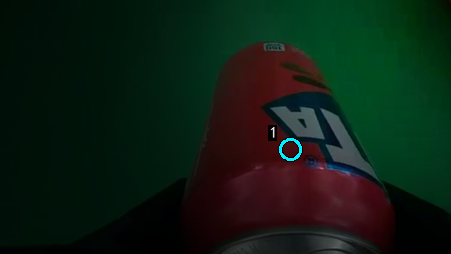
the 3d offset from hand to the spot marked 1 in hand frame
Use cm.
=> right by 0.1, up by 2.8, back by 2.8
